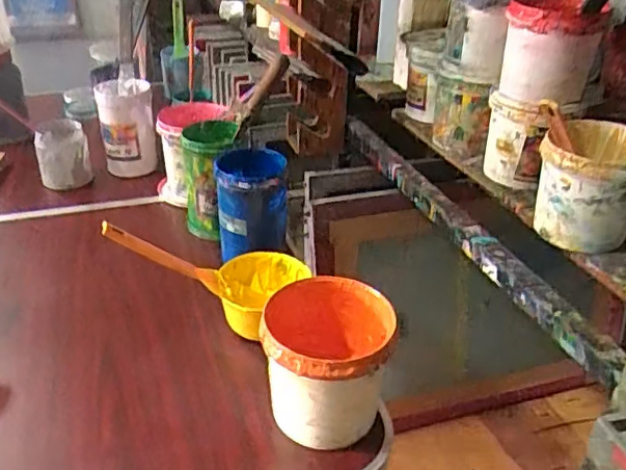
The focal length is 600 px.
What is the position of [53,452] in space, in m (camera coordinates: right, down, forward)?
(-0.259, 0.217, 0.587)

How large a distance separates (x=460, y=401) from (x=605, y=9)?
0.905 metres

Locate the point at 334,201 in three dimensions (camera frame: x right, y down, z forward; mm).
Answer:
(39, -61, 1086)

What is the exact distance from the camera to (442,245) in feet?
3.682

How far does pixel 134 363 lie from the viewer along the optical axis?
0.678 m

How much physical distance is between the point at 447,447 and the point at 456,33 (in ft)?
2.716

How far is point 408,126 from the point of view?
1084mm

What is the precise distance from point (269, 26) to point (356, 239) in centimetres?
66.8

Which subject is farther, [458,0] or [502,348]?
[502,348]

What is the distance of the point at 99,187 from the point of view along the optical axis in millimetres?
1079

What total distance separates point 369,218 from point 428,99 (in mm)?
233

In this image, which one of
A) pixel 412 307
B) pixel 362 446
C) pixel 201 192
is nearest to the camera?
pixel 362 446

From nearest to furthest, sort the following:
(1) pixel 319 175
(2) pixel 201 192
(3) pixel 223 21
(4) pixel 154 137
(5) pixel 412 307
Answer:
(2) pixel 201 192, (4) pixel 154 137, (1) pixel 319 175, (5) pixel 412 307, (3) pixel 223 21

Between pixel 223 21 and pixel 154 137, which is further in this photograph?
pixel 223 21

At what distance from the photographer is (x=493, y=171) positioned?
899 mm

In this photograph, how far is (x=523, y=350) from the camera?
1.291 metres

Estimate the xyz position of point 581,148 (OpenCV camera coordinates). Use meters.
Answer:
(0.334, -0.108, 0.760)

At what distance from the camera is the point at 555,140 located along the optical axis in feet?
2.314

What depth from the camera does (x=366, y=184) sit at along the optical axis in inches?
43.85

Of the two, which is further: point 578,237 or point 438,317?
point 438,317

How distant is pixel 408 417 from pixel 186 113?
29.35 inches

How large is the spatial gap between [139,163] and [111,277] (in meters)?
0.258

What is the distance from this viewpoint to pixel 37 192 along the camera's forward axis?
108.7 centimetres
